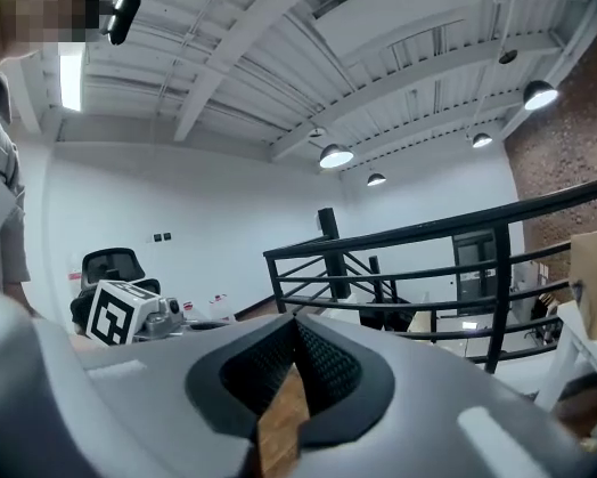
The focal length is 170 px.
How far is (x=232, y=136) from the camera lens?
2701mm

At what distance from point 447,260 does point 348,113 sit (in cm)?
529.5

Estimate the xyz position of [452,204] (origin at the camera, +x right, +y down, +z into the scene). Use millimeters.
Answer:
(4706, -971, 4178)

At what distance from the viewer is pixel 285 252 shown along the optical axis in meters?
1.250

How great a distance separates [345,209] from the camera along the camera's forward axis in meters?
5.814

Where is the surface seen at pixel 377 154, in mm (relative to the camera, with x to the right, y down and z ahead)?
(2609, -2738, 5000)

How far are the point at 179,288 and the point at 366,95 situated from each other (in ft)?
12.350

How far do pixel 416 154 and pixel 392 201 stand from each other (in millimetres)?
1719

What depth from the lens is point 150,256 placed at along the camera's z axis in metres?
1.718

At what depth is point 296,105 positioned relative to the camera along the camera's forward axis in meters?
2.275

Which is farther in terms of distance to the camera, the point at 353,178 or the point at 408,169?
the point at 353,178

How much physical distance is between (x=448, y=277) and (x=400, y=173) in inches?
147.54

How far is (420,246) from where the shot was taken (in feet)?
16.334

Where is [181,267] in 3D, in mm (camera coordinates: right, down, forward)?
(-1509, 387, 1990)

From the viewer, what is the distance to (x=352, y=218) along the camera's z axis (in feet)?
20.460

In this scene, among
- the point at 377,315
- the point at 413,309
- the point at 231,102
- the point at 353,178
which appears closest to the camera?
the point at 413,309

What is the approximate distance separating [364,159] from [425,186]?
2181mm

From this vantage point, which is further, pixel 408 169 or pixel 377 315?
pixel 408 169

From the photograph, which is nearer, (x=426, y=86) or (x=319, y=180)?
(x=426, y=86)

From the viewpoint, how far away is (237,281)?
257.9cm

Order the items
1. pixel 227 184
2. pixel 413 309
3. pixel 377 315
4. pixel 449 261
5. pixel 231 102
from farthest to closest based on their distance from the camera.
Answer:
pixel 449 261, pixel 377 315, pixel 227 184, pixel 231 102, pixel 413 309

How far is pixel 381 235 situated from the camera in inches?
31.77

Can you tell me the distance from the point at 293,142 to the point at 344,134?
1.347 meters
